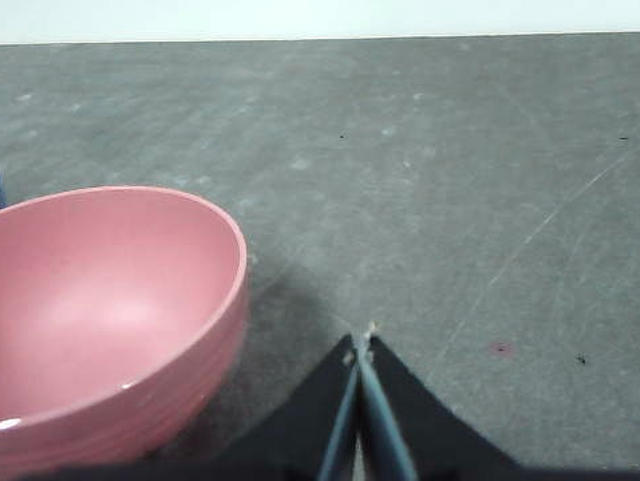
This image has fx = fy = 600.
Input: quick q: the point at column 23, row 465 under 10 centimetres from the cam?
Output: No
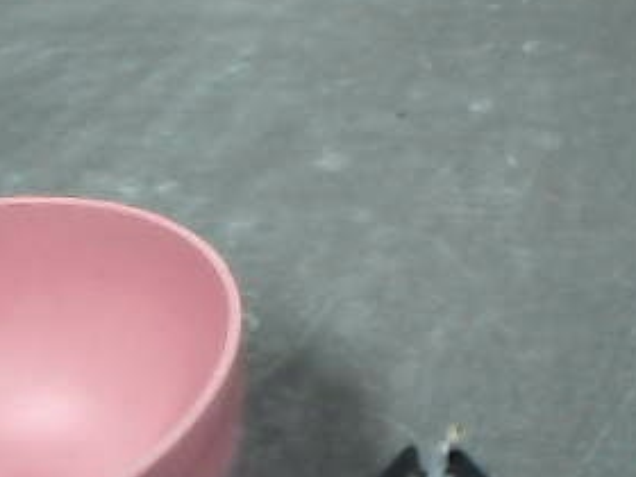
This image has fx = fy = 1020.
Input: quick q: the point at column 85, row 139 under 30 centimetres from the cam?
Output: No
